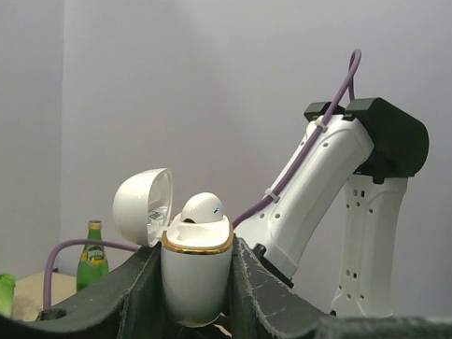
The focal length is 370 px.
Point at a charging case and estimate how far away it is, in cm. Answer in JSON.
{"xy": [196, 254], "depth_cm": 11.1}
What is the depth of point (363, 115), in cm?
37.2
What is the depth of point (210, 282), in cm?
11.4
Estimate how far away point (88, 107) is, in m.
0.947
